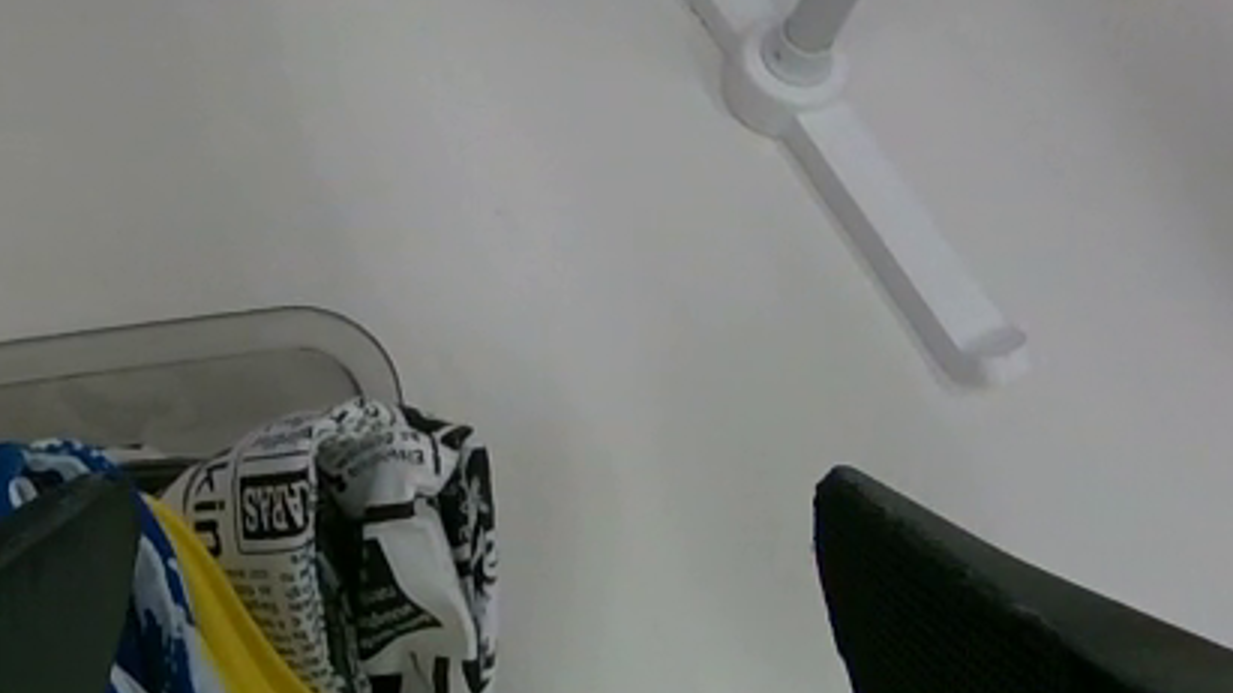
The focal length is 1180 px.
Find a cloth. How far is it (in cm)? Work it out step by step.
Position in the image: (343, 520)
Opposite edges: (303, 678), (492, 540)
Apparent span = √((492 - 303)² + (678 - 540)²) = 234 px
Real span ≈ 7.5 cm
Distance = focal length × real span / apparent span = 1180 × 7.5 / 234 = 37.8 cm
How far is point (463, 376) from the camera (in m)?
0.54
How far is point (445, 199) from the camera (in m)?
0.58
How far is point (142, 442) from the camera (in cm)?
49.1
